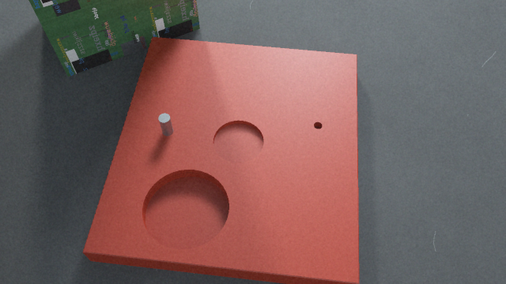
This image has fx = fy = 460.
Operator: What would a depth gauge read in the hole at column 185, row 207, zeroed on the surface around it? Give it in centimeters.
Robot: 1 centimeter
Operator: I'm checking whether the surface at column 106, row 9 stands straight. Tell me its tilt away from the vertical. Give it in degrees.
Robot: 0 deg
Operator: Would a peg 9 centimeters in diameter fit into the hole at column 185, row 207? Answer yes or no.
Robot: no
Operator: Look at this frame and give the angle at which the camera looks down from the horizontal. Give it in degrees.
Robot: 58 deg
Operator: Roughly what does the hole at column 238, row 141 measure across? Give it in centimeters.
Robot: 3 centimeters
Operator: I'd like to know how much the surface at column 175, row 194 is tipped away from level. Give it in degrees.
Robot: 0 deg
